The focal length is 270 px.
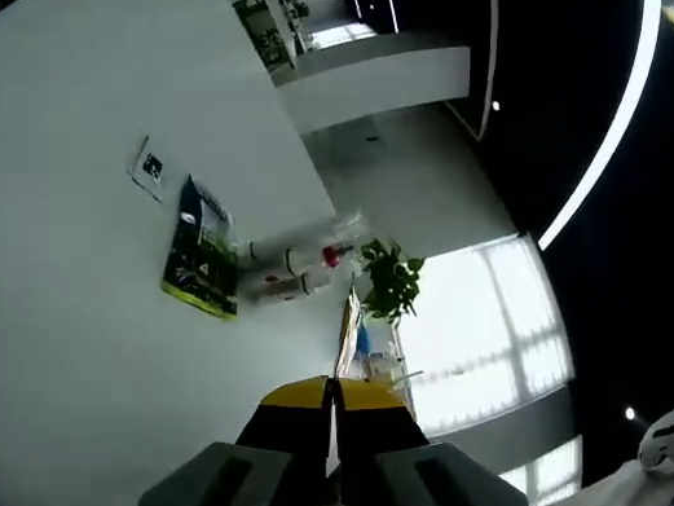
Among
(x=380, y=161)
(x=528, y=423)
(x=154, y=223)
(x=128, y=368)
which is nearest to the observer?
(x=128, y=368)

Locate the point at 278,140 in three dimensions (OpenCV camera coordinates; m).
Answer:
(-0.167, -0.326, 0.734)

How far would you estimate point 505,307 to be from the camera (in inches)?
89.89

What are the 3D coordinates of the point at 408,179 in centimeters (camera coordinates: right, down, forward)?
(82.0, -84.4, 299.4)

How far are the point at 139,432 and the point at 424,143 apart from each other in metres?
3.601

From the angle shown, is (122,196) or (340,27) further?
(340,27)

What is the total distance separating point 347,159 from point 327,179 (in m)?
0.361

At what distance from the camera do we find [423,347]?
7.692 feet

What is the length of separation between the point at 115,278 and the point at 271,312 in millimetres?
280

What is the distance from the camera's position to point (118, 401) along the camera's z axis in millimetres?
118

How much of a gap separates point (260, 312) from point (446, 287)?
8.047ft

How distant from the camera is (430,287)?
8.370ft

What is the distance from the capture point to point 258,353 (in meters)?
0.337

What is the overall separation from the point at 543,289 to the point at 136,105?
3.154 meters

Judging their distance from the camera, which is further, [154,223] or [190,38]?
[190,38]

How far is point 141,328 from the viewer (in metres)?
0.166

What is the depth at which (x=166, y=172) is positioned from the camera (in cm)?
23.7

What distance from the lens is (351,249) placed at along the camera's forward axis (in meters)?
0.370

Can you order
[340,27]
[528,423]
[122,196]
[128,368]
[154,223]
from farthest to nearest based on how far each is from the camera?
[340,27] > [528,423] > [154,223] > [122,196] > [128,368]

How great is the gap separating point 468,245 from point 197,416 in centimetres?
282.8

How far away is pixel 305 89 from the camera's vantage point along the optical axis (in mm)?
2299

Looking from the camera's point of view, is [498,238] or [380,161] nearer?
[498,238]

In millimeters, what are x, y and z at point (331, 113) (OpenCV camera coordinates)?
(-47, -1452, 2585)
